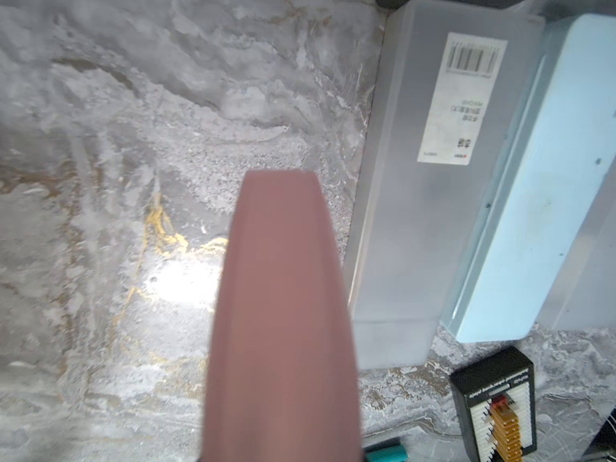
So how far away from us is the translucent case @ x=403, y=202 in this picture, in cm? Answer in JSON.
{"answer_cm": 16.2}

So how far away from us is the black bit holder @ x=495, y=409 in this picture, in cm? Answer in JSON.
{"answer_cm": 27.4}

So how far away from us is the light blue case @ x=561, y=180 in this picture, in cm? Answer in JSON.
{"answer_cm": 18.0}

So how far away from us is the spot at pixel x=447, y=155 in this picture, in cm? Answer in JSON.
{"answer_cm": 15.6}

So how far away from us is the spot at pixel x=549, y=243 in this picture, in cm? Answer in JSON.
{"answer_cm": 19.7}

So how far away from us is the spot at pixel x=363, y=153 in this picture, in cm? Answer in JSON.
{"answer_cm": 17.1}

